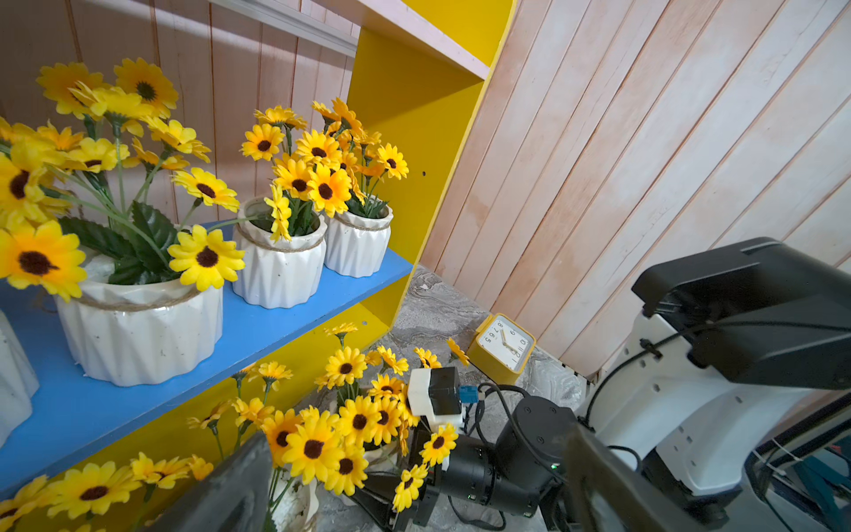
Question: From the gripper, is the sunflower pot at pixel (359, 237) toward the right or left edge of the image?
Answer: left

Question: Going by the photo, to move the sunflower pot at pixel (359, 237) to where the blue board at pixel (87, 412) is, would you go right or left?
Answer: left

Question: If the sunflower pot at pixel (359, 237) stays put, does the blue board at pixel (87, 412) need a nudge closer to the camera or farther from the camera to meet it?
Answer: farther

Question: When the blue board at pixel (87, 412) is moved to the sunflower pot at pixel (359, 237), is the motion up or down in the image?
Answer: up

